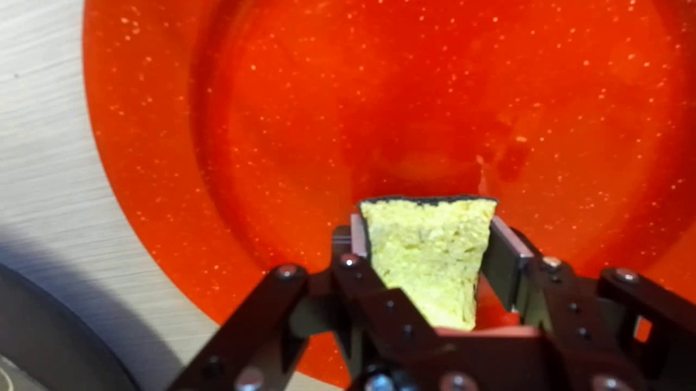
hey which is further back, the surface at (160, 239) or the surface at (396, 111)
surface at (160, 239)
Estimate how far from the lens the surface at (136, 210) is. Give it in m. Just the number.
0.173
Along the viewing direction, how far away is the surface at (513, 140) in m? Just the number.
0.154
